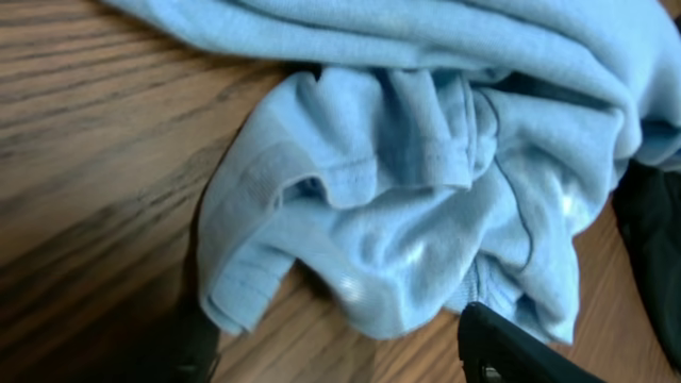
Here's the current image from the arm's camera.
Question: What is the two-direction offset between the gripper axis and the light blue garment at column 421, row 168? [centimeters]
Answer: Move the gripper 2.6 cm to the right and 3.0 cm up.

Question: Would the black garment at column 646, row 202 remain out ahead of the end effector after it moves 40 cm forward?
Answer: no

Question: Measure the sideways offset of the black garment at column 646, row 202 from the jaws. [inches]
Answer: 9.8 in to the right, more or less.

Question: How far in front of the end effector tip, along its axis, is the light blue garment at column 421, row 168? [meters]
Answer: Roughly 0.032 m ahead of the tips.

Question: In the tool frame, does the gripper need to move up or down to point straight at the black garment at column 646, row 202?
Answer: In the gripper's own frame, pointing straight at the black garment at column 646, row 202 requires the gripper to move down.

